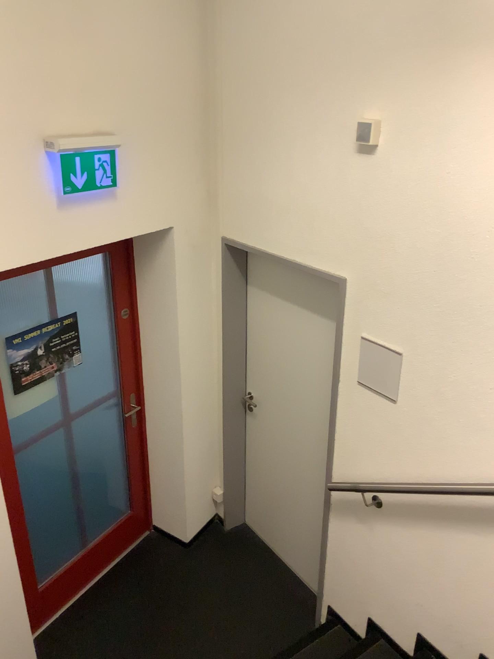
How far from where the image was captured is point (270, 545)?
11.7ft

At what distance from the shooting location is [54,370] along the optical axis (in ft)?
8.94

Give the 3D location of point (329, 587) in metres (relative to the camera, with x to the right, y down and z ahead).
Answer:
(0.44, 1.38, 2.86)

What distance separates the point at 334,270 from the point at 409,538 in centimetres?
117

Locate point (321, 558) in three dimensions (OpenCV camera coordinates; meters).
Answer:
(0.39, 1.22, 2.82)

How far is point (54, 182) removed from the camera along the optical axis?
2.12 metres

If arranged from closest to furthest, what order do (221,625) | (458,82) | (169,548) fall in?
(458,82) < (221,625) < (169,548)

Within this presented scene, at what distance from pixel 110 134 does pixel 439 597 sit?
2346mm

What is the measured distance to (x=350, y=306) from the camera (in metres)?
2.31

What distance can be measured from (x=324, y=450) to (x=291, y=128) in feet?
5.20

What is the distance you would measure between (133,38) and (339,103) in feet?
3.06

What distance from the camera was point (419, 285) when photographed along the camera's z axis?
198cm

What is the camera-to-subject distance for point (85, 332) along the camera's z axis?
3336 mm

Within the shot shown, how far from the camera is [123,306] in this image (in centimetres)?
312

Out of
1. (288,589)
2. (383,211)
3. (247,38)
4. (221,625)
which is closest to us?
(383,211)

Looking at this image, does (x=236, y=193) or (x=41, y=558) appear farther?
(x=41, y=558)

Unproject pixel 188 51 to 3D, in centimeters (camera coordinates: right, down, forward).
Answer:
(-28, -131, 265)

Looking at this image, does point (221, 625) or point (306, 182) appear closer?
point (306, 182)

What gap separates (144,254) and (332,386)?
125 centimetres

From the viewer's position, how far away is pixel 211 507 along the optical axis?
376cm

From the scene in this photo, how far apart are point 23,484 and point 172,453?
2.83ft

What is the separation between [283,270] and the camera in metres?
2.86

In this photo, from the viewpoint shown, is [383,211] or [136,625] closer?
[383,211]
